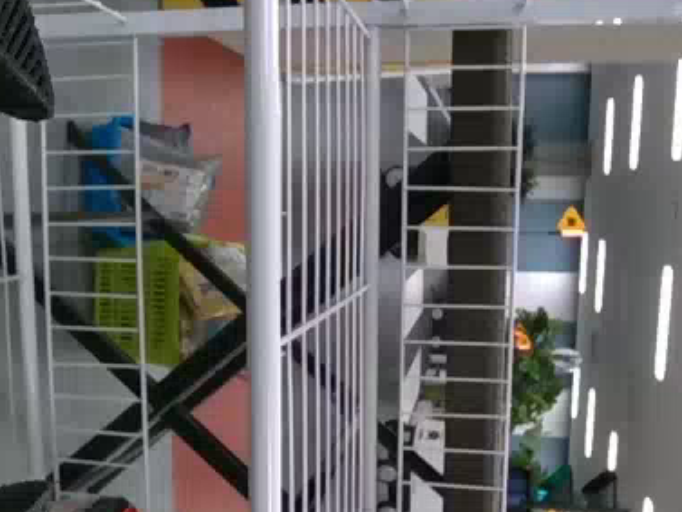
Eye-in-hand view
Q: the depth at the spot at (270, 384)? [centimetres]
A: ~24.6 cm
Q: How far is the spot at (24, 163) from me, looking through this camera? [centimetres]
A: ~53.7 cm
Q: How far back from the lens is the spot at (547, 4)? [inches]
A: ~17.5 in
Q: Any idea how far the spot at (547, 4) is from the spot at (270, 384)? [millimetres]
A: ~319 mm
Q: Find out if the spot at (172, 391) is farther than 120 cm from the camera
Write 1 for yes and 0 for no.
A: 0
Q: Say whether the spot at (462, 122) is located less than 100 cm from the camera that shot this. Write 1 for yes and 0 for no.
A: 1
